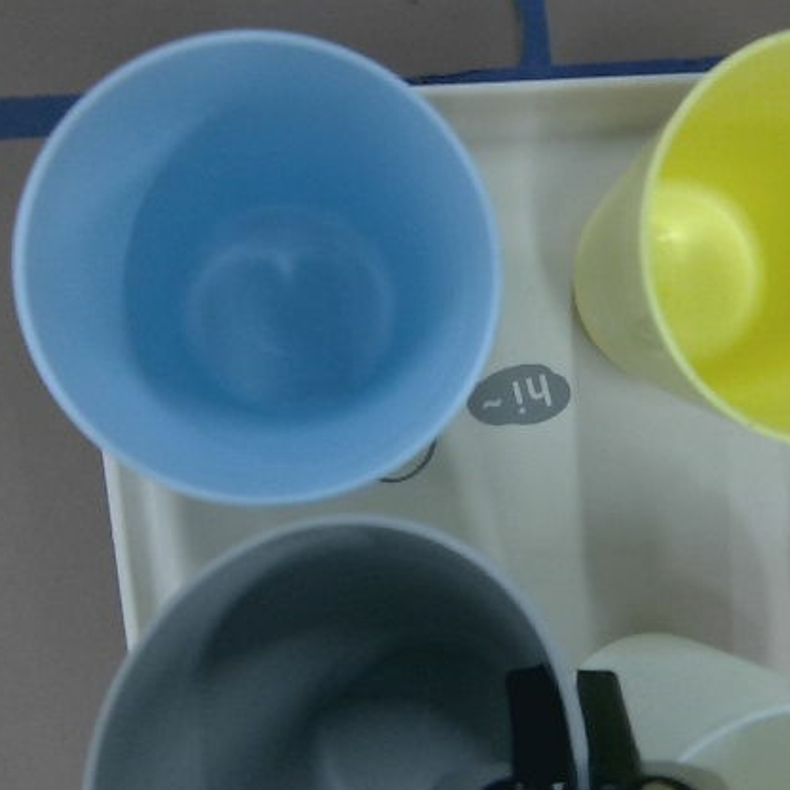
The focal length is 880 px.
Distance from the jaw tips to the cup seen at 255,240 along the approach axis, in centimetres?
around 6.5 cm

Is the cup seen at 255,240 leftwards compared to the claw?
yes

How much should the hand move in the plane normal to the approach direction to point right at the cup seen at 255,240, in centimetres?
left 7.2 cm and up 9.2 cm

